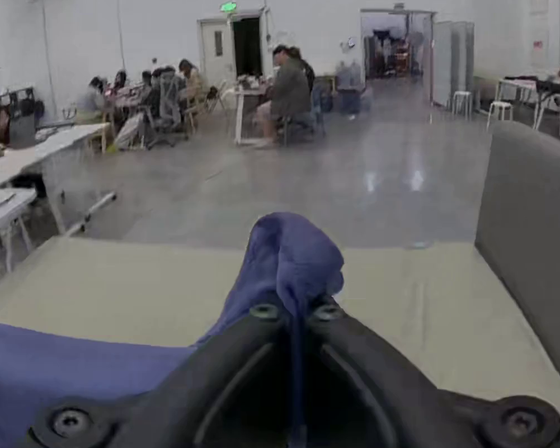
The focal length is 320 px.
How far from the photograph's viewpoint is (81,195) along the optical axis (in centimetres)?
305.7

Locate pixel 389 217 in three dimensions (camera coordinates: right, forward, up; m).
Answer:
(0.874, 2.470, 0.030)

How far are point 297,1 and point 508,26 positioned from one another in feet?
16.75

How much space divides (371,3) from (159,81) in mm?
4654

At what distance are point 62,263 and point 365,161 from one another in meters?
3.17

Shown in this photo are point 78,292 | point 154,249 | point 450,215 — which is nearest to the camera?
point 78,292

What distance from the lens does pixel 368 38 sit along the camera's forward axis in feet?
19.67

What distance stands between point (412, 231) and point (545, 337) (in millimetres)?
1654

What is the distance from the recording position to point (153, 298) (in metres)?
1.06

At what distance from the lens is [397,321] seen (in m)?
0.90

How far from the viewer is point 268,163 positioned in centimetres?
366.4

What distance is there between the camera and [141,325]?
3.100 ft

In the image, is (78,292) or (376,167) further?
(376,167)

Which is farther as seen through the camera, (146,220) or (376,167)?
(376,167)

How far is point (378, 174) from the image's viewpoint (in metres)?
3.22

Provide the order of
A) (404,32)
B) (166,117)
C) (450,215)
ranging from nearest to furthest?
(450,215), (166,117), (404,32)

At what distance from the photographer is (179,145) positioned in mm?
4540

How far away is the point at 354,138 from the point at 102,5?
6550 mm

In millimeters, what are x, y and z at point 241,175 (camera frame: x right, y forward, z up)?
(-414, 3395, 513)

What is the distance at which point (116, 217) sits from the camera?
8.722ft

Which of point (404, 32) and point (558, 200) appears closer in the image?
point (558, 200)

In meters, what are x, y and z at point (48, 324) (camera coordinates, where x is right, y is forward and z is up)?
(-0.799, 0.910, -0.394)

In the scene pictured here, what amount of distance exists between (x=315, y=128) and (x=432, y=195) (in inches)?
102.52
